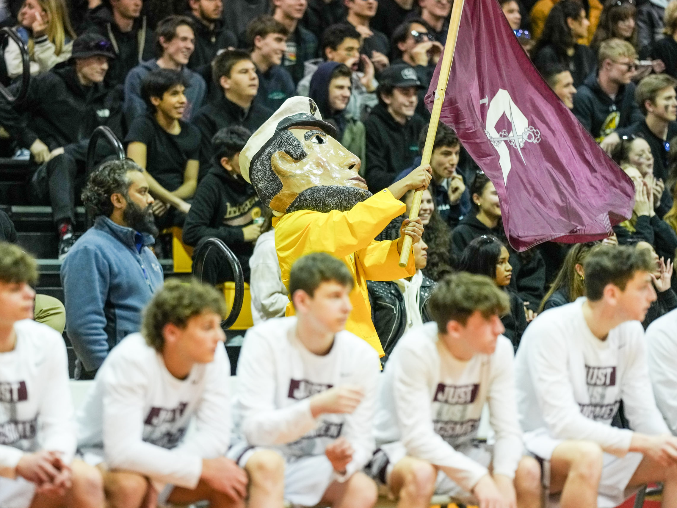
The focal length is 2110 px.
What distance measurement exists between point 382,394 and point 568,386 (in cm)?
66

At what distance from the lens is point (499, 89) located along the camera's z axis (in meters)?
10.1

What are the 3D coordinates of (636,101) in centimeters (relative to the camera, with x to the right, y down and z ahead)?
(230, -118, 1633)

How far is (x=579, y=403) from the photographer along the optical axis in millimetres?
7625

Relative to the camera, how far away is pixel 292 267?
7211 mm

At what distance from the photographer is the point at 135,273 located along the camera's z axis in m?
9.34

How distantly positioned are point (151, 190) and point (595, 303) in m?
5.57

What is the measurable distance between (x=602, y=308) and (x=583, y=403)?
0.35 metres

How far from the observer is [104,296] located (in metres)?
9.16

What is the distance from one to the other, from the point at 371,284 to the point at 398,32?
609 centimetres

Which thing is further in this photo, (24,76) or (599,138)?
(599,138)

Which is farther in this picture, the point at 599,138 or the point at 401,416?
the point at 599,138

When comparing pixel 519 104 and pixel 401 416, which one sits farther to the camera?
pixel 519 104

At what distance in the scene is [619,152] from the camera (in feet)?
47.0

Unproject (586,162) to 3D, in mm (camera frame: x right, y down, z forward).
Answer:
(1202, -443, 10258)

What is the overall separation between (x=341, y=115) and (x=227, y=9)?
9.17 feet

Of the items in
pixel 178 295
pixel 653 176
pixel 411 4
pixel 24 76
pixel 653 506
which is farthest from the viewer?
pixel 411 4

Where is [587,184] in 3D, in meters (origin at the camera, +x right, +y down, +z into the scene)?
(1.20, -0.33, 10.19)

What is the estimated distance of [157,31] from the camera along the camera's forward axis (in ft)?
47.1

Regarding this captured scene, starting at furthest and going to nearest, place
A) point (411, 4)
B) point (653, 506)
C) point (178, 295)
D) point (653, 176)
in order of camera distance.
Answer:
point (411, 4), point (653, 176), point (653, 506), point (178, 295)

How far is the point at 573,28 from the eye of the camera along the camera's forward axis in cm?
1791

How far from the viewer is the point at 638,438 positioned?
741cm

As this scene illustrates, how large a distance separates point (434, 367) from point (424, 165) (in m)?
1.80
